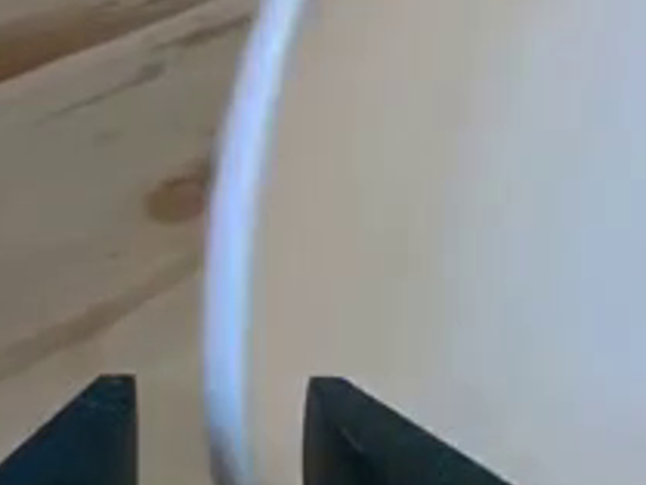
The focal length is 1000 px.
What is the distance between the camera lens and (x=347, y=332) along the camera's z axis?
5.51 inches

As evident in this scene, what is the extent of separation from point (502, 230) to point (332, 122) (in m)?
0.04

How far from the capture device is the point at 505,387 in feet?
0.53

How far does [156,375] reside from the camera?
0.38 m

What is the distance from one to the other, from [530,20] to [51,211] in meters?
0.21

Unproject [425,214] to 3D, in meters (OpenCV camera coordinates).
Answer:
(0.014, -0.004, 0.150)

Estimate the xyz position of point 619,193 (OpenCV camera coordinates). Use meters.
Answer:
(0.047, -0.008, 0.173)

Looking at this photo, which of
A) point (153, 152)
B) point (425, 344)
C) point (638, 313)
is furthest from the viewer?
point (153, 152)

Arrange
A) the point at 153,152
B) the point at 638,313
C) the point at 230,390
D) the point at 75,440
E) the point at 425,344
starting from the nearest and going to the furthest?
1. the point at 75,440
2. the point at 230,390
3. the point at 425,344
4. the point at 638,313
5. the point at 153,152

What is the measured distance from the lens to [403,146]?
5.78 inches

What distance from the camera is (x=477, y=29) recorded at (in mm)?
154

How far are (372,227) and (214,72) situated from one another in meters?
0.24

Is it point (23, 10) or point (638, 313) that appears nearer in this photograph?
point (638, 313)

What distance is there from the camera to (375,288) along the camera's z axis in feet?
0.47

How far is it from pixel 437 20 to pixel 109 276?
233 mm

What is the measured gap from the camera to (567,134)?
16.6 centimetres

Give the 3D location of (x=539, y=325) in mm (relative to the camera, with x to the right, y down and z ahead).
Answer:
(33, 13, 165)

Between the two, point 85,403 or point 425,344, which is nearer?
point 85,403

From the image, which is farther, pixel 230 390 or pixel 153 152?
pixel 153 152

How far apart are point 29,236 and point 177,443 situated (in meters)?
0.12

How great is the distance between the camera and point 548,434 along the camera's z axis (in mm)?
165

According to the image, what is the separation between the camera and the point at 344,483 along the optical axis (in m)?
0.09
